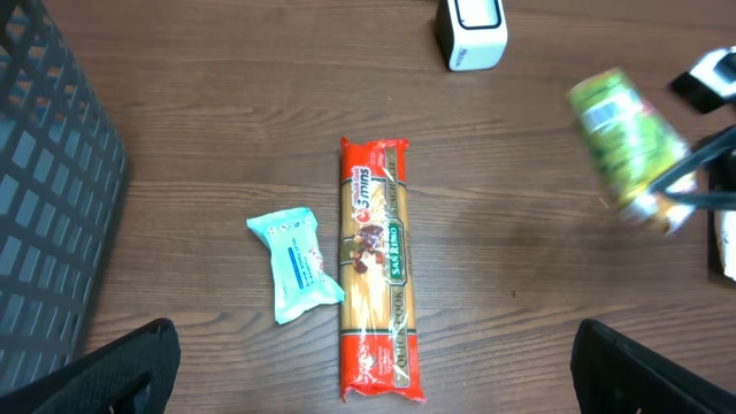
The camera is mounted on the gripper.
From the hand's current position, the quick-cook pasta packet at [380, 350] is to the right.
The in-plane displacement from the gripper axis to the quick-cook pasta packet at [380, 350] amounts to 12 millimeters right and 230 millimeters down.
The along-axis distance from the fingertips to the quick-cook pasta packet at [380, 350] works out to 212 millimeters.
